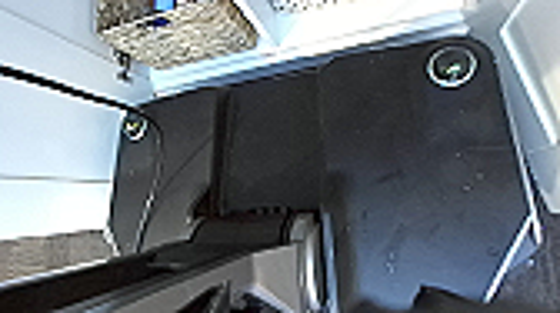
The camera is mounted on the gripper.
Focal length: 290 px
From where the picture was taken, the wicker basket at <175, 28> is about 606 mm away.
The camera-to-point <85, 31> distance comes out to 647 mm.
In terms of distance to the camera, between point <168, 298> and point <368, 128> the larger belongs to point <368, 128>.
